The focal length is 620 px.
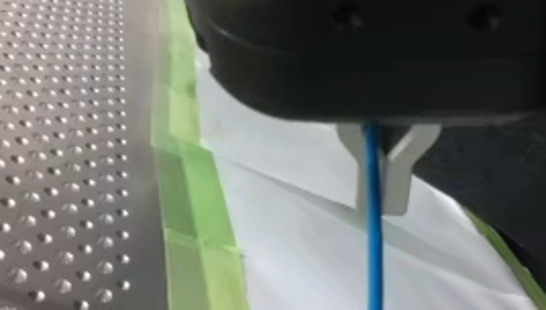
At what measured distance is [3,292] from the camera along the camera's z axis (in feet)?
0.923

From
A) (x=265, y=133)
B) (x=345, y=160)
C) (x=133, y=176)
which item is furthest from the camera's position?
(x=345, y=160)

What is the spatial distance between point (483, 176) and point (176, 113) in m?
0.418

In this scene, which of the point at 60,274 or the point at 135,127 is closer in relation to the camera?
the point at 60,274

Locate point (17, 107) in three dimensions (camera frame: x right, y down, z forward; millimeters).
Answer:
(-158, -30, 406)

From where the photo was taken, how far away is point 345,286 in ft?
1.440

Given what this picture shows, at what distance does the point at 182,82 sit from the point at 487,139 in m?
0.389

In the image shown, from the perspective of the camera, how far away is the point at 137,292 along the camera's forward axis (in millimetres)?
323

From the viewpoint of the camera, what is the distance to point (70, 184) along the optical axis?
0.370 metres

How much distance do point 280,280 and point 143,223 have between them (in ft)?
0.307

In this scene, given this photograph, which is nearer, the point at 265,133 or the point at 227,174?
the point at 227,174

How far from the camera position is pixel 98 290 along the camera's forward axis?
312 millimetres

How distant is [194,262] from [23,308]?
0.108 m

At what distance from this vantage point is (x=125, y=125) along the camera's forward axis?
46.0cm

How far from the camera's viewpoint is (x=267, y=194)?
0.490 m

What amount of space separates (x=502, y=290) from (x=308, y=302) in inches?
11.90

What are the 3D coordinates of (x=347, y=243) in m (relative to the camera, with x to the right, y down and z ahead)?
(0.061, 0.072, 0.501)

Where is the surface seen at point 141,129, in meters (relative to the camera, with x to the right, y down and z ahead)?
(-0.096, -0.019, 0.468)

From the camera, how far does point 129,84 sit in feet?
1.706

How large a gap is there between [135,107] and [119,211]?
0.454 ft

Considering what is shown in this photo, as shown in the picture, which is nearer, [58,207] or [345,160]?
[58,207]

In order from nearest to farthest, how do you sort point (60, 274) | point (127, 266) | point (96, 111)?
point (60, 274) < point (127, 266) < point (96, 111)

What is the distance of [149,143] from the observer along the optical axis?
1.499 ft
